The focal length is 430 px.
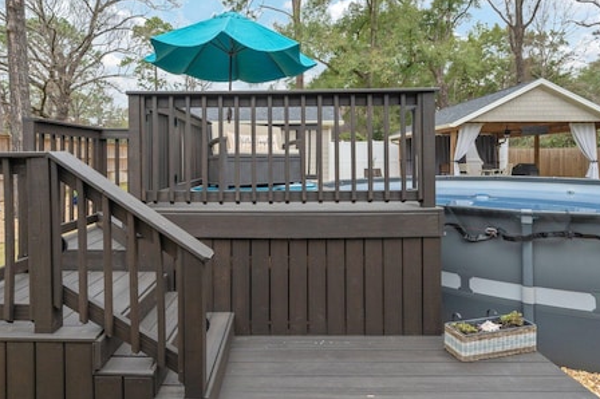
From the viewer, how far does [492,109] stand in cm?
1194

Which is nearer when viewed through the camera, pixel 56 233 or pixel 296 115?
pixel 56 233

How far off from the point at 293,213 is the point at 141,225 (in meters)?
1.31

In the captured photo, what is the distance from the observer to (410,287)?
10.4 ft

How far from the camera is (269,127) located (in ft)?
9.90

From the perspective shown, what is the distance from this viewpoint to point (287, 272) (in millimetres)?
3131

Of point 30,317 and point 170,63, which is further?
point 170,63

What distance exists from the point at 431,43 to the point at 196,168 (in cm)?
1537

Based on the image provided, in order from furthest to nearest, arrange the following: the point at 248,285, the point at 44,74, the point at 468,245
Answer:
the point at 44,74, the point at 468,245, the point at 248,285

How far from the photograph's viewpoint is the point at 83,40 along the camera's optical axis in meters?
14.1

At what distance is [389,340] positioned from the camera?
3076 mm

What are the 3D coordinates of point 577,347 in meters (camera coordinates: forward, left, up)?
(3.42, -2.07, -1.10)

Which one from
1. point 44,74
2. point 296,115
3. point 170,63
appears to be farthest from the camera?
point 44,74

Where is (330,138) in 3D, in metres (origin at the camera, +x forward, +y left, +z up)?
(13.37, -0.91, 1.92)

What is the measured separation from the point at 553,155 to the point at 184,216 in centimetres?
1612

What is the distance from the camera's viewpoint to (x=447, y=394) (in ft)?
7.82

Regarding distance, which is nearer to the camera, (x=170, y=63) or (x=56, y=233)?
(x=56, y=233)

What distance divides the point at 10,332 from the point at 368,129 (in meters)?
2.36

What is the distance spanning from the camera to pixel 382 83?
1670 cm

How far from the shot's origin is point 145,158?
10.1ft

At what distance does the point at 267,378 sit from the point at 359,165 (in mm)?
13937

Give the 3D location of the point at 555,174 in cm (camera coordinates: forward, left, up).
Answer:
(1557, -887, 90)

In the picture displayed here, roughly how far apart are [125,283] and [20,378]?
37.6 inches
